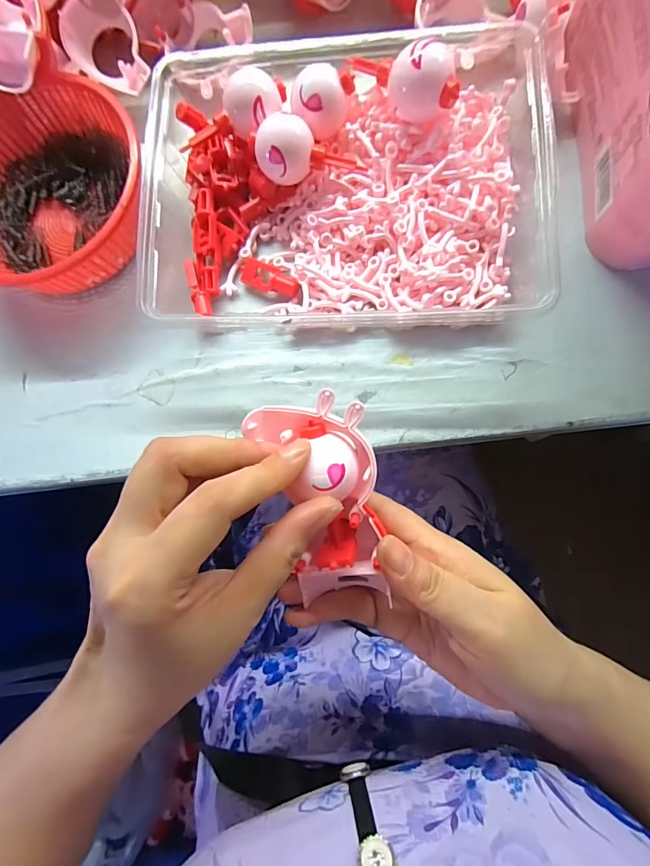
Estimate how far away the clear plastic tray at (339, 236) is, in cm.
23.6
